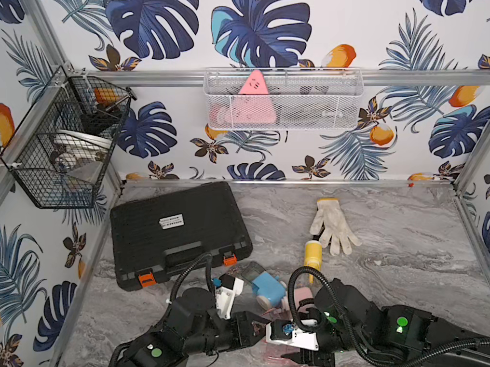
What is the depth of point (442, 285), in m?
1.000
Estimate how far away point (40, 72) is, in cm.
87.3
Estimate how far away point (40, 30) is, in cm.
84.1
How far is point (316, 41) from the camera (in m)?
0.898
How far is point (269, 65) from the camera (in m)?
0.948
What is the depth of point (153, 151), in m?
1.191
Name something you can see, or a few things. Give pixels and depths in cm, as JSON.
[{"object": "black wire basket", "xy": [63, 157], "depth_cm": 84.5}, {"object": "white knit work glove", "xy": [336, 231], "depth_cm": 108.2}, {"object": "black plastic tool case", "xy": [156, 236], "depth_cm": 101.5}, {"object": "pink triangular object", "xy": [253, 104], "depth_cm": 92.3}]
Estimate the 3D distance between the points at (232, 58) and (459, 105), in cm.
66.2
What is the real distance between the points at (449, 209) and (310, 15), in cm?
74.3
